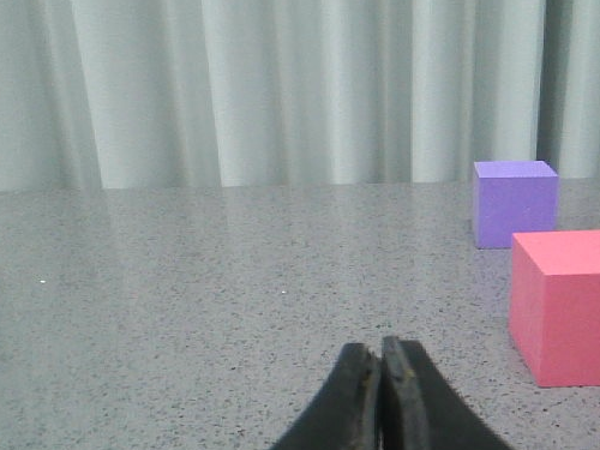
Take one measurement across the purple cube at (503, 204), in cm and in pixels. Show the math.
Actual span: about 6.4 cm
Edge pixels: (473, 204), (556, 204)
Apparent span = 556 - 473 = 83 px
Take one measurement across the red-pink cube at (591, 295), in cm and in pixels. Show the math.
Actual span: about 8.2 cm
Edge pixels: (591, 231), (591, 384)
Apparent span = 384 - 231 = 153 px
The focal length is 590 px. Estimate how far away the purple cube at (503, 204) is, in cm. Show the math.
Depth = focal length * actual span / apparent span = 590 * 6.4 / 83 = 45.5 cm
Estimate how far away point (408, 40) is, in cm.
66.7
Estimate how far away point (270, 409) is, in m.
0.279
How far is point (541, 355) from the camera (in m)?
0.285
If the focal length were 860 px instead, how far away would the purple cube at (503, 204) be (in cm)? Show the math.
Depth = focal length * actual span / apparent span = 860 * 6.4 / 83 = 66.3 cm
